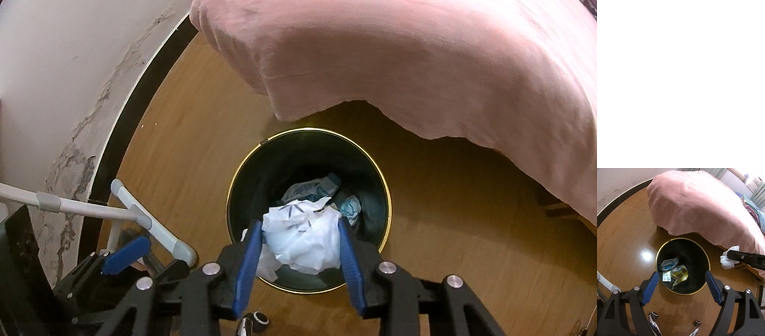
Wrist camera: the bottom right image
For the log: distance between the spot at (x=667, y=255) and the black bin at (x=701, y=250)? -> Roughly 226 mm.
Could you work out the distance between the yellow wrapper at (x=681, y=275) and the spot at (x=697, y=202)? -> Roughly 430 mm.
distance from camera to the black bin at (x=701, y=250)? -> Roughly 398 mm.
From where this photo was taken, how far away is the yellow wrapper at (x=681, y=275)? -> Roughly 510 mm.
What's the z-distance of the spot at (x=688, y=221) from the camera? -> Roughly 337 mm.
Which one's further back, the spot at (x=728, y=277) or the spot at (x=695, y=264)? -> The spot at (x=728, y=277).
